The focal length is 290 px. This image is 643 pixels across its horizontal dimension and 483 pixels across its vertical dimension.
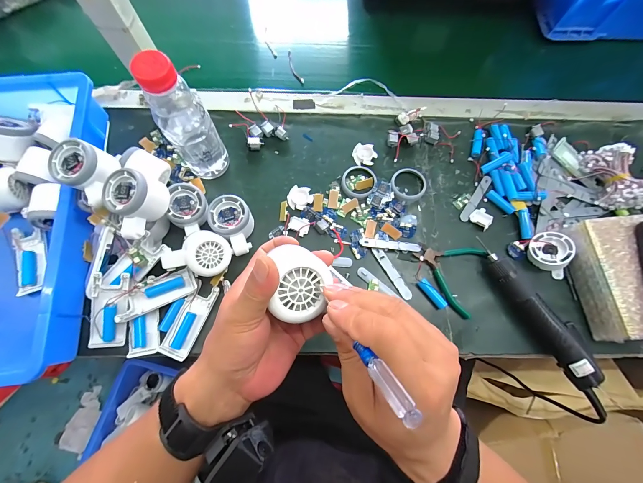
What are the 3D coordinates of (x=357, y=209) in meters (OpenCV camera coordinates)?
(0.059, -0.053, 0.466)

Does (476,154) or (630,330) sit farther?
(476,154)

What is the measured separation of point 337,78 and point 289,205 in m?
0.277

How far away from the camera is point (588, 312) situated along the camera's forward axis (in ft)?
1.376

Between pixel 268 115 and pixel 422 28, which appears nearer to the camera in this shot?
pixel 268 115

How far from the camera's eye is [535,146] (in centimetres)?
49.7

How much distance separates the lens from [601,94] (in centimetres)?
66.6

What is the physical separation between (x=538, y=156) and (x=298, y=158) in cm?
40.5

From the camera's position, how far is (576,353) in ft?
1.234

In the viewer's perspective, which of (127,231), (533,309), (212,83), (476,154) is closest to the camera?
(127,231)

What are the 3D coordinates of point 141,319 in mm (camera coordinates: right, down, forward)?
(-248, 108, 394)

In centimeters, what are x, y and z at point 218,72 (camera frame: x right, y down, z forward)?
(-20.1, -33.1, 56.0)

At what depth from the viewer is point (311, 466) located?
0.348 m

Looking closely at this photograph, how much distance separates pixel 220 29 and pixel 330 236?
1.691 feet

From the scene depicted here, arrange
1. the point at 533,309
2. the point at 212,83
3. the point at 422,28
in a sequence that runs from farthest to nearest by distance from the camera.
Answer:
1. the point at 422,28
2. the point at 212,83
3. the point at 533,309

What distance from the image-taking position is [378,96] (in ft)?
1.727

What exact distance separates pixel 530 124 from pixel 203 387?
63.2 centimetres

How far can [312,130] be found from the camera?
0.508 metres

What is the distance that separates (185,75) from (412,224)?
0.502 m

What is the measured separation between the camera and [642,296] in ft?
1.261

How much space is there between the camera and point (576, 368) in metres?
0.375

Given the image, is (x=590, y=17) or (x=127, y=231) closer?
(x=127, y=231)

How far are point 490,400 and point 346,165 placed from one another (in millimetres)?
676
